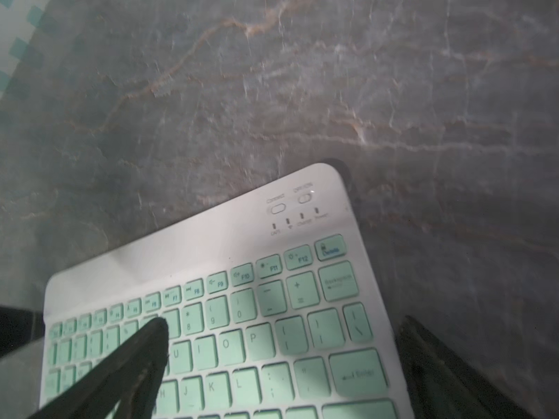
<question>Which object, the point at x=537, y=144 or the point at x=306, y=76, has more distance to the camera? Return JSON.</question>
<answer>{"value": "point at x=306, y=76"}</answer>
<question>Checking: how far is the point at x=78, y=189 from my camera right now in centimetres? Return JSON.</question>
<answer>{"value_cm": 22.2}</answer>
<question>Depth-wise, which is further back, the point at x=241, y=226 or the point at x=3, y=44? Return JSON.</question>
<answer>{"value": "point at x=3, y=44"}</answer>
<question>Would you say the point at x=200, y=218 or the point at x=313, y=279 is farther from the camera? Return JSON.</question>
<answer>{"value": "point at x=200, y=218"}</answer>
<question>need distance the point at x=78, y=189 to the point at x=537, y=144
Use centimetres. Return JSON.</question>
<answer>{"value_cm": 32.3}</answer>
